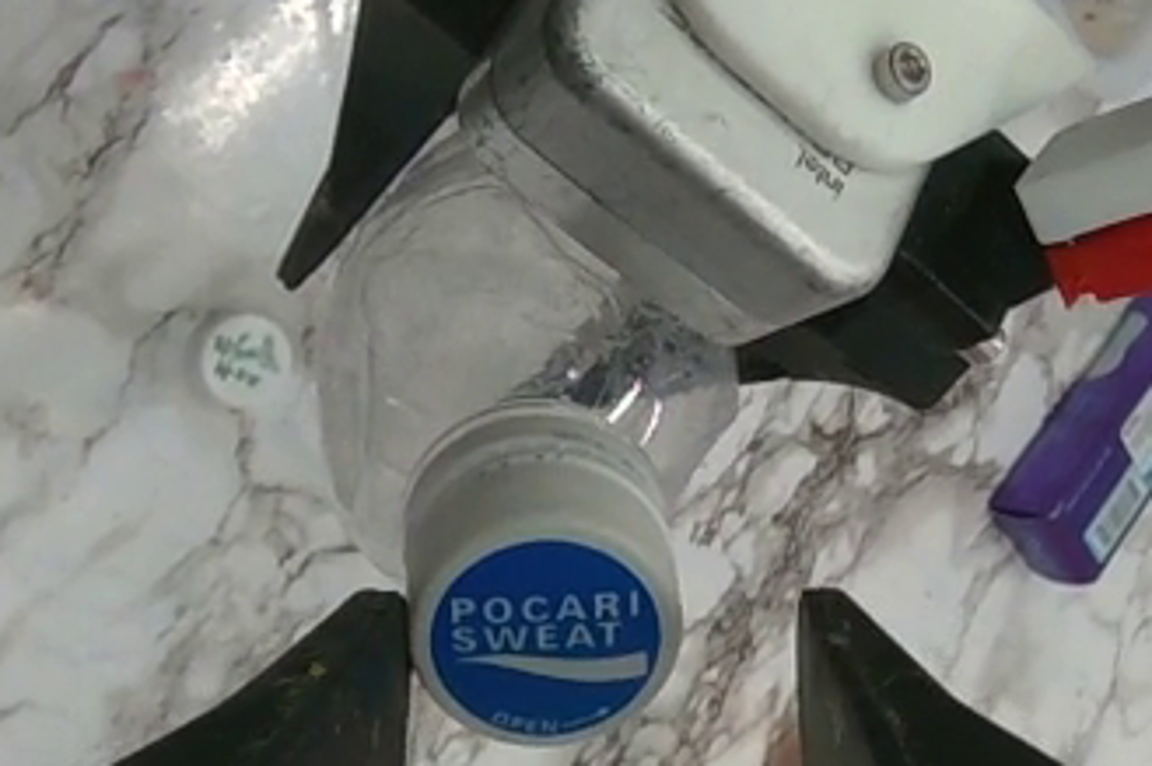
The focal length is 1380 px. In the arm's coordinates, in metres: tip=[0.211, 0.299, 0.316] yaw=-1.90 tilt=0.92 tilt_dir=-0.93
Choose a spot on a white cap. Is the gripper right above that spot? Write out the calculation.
White cap: pixel (544, 575)
Spot straight below the gripper: (601, 626)
Gap right in the picture: about -0.008 m
Gap up in the picture: about 0.008 m
Picture right, in the arm's axes = (cos(yaw), sin(yaw)) = (cos(-1.90), sin(-1.90)) = (-0.323, -0.946)
Picture up, in the arm's axes = (-sin(yaw), cos(yaw)) = (0.946, -0.323)
Move = gap right * picture right + gap up * picture up = -0.008 * (-0.323, -0.946) + 0.008 * (0.946, -0.323) = (0.010, 0.005) m
Target = tip + move = (0.211, 0.299) + (0.010, 0.005) = (0.221, 0.304) m
Length of the move = sqrt(0.010^2 + 0.005^2) = 0.011 m
Lined up (within 0.02 m)? 0.011 < 0.02, so yes
